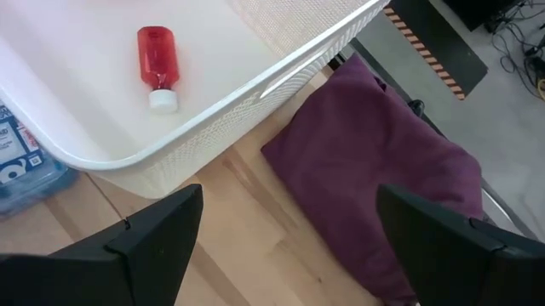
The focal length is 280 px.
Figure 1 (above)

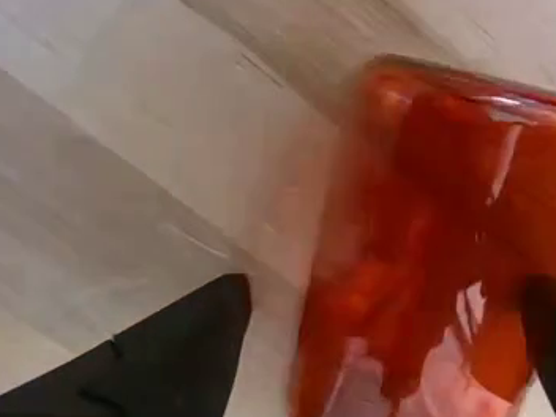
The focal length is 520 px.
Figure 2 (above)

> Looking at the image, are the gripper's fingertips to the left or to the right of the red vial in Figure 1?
right
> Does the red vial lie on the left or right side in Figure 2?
right
